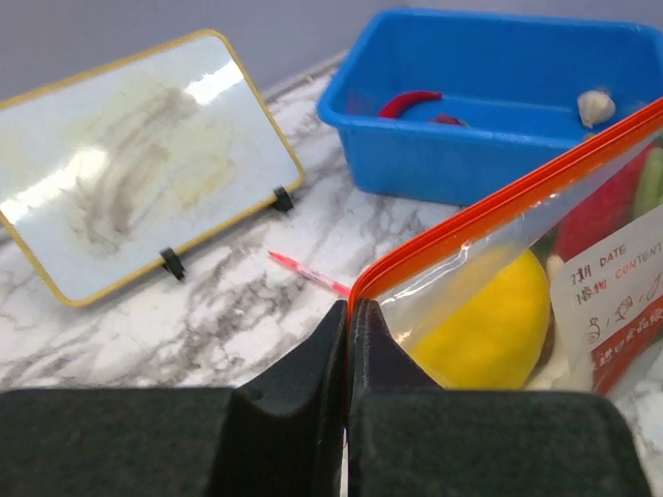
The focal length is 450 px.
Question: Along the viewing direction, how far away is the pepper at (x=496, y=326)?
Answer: 16.8cm

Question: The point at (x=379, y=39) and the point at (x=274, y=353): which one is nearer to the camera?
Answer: the point at (x=274, y=353)

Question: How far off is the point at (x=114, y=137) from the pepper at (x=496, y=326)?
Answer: 47.2cm

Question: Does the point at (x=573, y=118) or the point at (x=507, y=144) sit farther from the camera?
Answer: the point at (x=573, y=118)

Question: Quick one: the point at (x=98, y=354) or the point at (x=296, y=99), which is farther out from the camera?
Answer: the point at (x=296, y=99)

